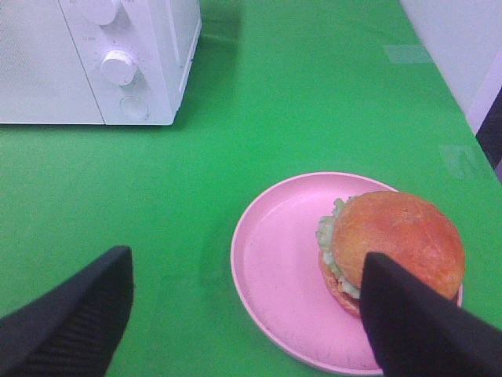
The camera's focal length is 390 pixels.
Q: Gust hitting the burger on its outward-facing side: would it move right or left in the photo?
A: left
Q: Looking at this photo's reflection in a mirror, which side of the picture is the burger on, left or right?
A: left
